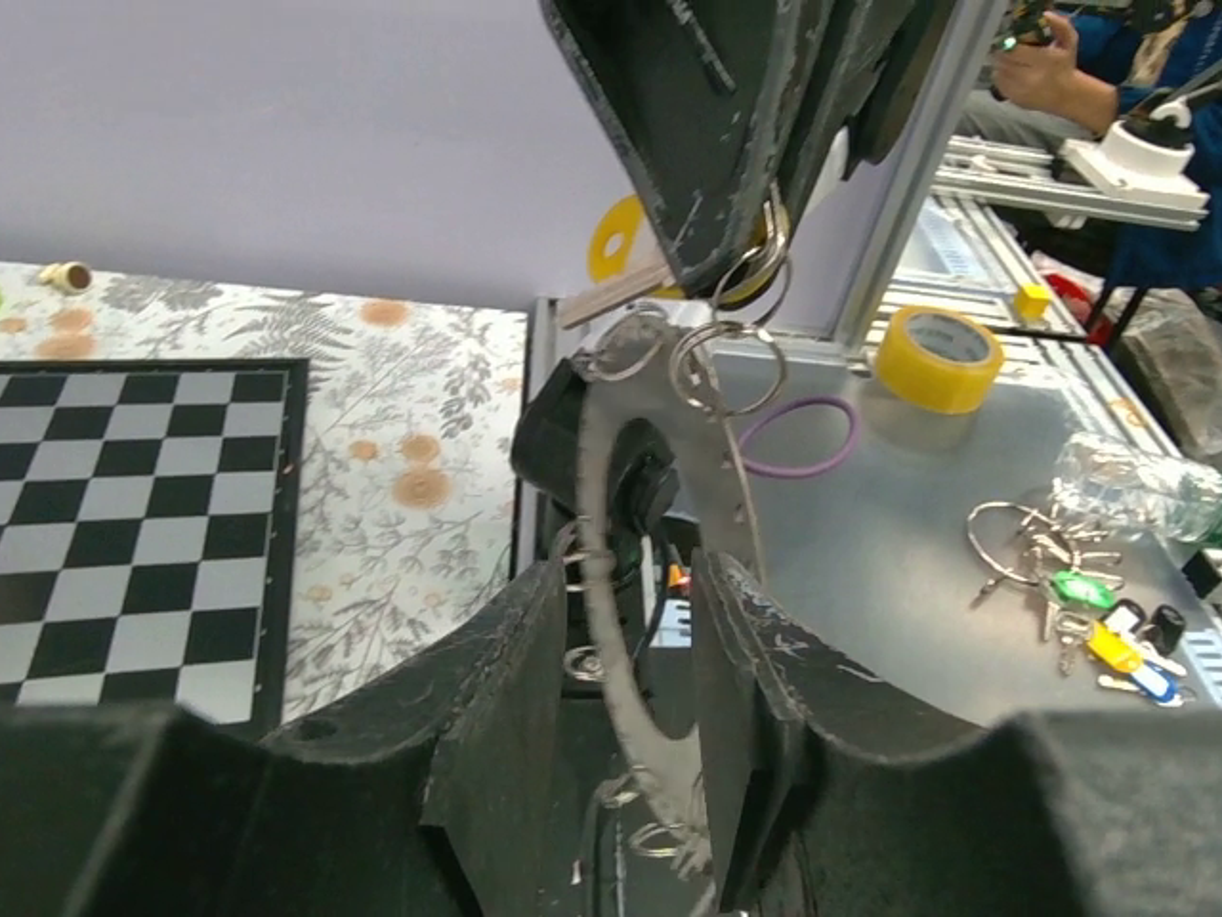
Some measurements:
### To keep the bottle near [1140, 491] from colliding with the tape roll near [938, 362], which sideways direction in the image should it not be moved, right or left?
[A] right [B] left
B

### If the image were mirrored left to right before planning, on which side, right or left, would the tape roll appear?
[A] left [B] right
A

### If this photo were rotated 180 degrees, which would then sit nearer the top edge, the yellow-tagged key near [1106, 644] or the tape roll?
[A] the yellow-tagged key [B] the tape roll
A

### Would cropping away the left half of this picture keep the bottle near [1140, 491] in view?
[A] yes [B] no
A

